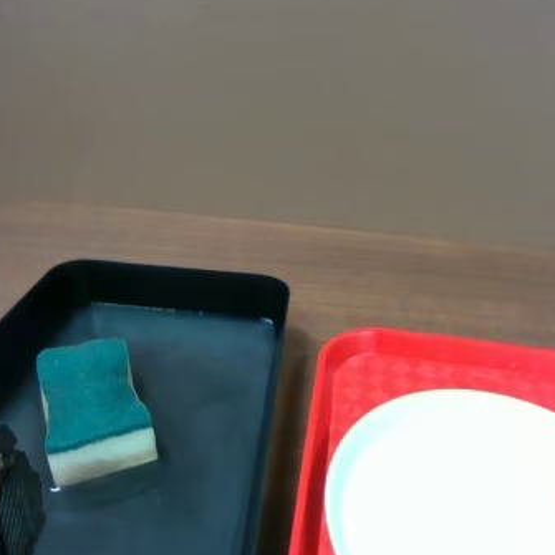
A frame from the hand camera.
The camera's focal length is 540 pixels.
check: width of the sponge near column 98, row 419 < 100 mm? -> Yes.
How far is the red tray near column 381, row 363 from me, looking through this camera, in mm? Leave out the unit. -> 399
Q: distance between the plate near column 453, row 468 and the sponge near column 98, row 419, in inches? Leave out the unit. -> 8.0
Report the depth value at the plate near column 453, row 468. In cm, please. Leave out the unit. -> 31.5
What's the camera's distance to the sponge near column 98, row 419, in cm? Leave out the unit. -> 29.0
